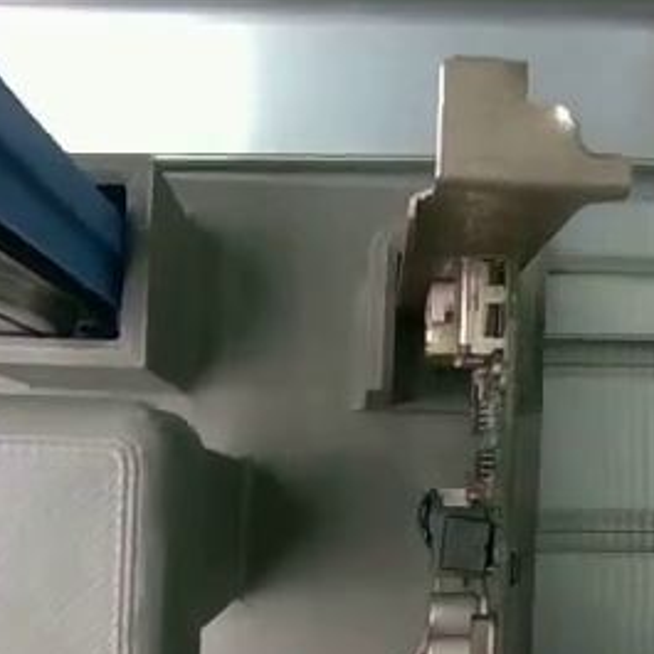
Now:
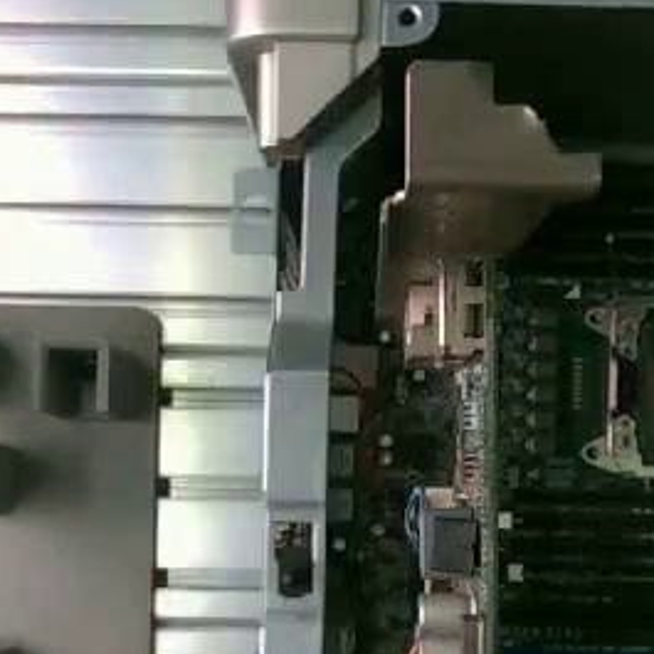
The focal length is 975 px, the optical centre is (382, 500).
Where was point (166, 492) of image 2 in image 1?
[554, 550]
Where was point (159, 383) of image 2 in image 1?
[546, 340]
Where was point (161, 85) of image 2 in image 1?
out of view
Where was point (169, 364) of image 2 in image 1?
[560, 302]
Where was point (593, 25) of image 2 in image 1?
out of view
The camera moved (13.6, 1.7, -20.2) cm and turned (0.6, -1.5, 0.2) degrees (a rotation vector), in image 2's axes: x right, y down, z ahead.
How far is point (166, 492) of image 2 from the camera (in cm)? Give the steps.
Match in image 1: (554, 550)
Lens distortion: small
Without the rotation = (554, 550) rotated by (-0.6, 1.5, -0.2) degrees = (581, 560)
Parallax in x = 581 - 166 = 415 px
Pixels from centre = 581 - 382 = 199 px
Depth = (focal length * move right - pixels from centre * move ahead) / parallax = (975 * 13.6 - 199 * (-20.2)) / 415 = (13260 - (-4019.8)) / 415 = 17279.8 / 415 = 41.6 cm
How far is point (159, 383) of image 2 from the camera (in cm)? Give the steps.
Match in image 1: (546, 340)
Lens distortion: small
Without the rotation = (546, 340) rotated by (-0.6, 1.5, -0.2) degrees = (572, 349)
Parallax in x = 572 - 159 = 413 px
Pixels from centre = 572 - 382 = 190 px
Depth = (focal length * move right - pixels from centre * move ahead) / parallax = (975 * 13.6 - 190 * (-20.2)) / 413 = (13260 - (-3838)) / 413 = 17098 / 413 = 41.4 cm
